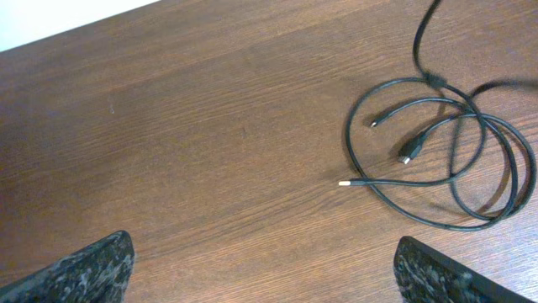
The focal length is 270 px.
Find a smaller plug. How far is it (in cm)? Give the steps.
Pixel: (409, 151)
Opposite edges: (399, 161), (424, 136)
Size in pixels = sqrt((424 - 399)^2 + (161 - 136)^2) = 35 px
True size: about 4.8 cm
Depth = focal length * true size / size in pixels = 270 * 4.8 / 35 = 37.0 cm
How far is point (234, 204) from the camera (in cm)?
37.1
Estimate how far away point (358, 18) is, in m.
0.432
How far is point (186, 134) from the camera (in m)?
0.407
